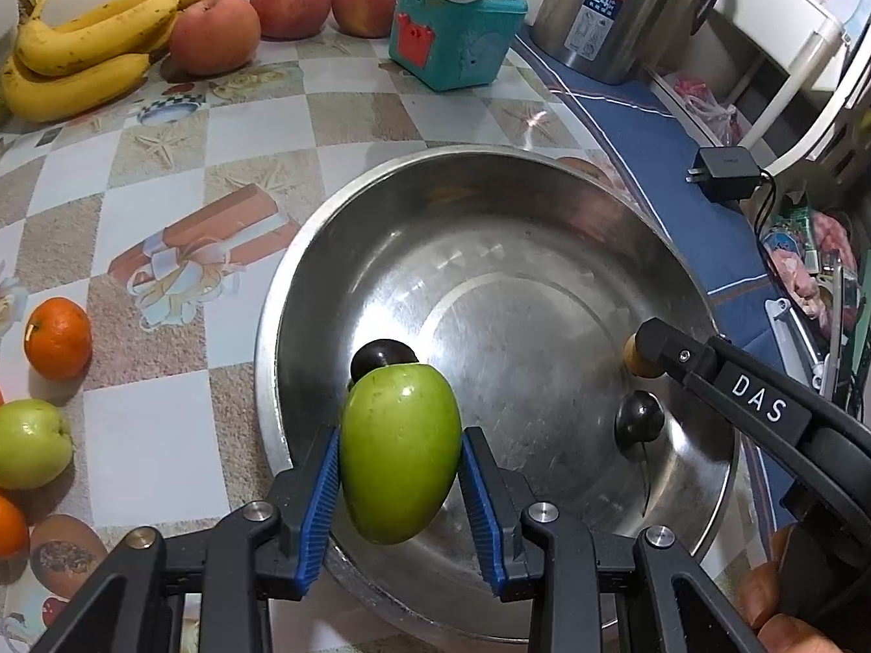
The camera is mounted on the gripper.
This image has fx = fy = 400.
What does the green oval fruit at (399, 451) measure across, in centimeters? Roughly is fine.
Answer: 3
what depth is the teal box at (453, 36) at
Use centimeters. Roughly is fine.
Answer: 22
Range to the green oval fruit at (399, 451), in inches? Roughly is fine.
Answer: 4
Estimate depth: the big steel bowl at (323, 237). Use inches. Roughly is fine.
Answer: 6
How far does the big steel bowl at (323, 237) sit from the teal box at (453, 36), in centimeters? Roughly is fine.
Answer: 19
